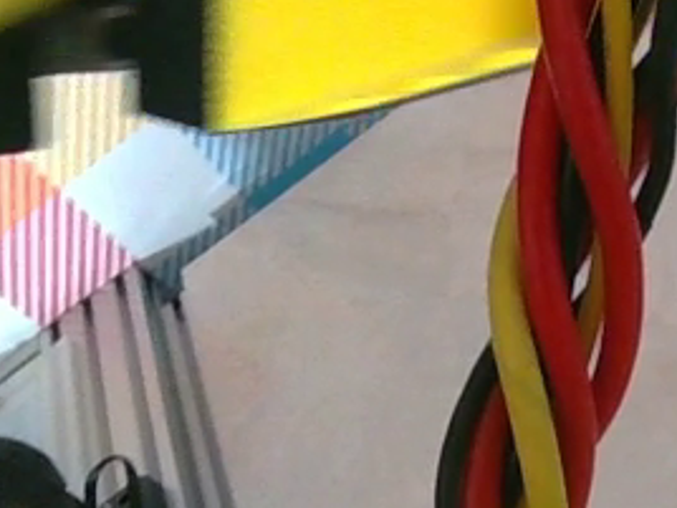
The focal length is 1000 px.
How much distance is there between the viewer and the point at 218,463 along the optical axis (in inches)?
21.27

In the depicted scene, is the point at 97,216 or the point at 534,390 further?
the point at 97,216

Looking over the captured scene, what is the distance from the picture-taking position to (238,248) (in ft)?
2.206

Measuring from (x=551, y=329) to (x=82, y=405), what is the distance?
610mm

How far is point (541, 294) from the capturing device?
8.2 cm

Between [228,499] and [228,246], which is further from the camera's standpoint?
[228,246]

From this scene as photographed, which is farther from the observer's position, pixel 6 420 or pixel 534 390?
pixel 6 420

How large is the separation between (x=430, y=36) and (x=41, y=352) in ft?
2.230

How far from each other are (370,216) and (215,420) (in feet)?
0.498

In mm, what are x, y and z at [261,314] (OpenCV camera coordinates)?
(-45, 37, 608)

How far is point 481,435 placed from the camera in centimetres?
8.4

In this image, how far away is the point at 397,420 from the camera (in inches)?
18.96

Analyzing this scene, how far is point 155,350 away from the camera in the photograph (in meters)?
0.651

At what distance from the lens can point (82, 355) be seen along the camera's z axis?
69.8 cm

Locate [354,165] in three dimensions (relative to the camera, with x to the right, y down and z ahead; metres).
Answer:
(0.012, -0.056, 0.654)

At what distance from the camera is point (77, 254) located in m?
0.727
